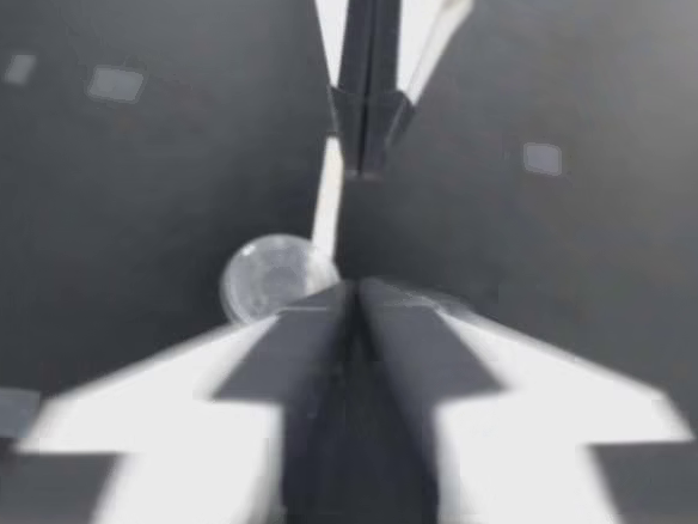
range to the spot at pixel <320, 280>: 308 mm
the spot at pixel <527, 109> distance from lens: 400 mm
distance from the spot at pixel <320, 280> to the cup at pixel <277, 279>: 17 mm
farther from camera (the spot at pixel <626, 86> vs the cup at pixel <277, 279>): the spot at pixel <626, 86>
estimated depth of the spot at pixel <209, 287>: 322 mm
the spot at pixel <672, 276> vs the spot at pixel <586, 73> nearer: the spot at pixel <672, 276>
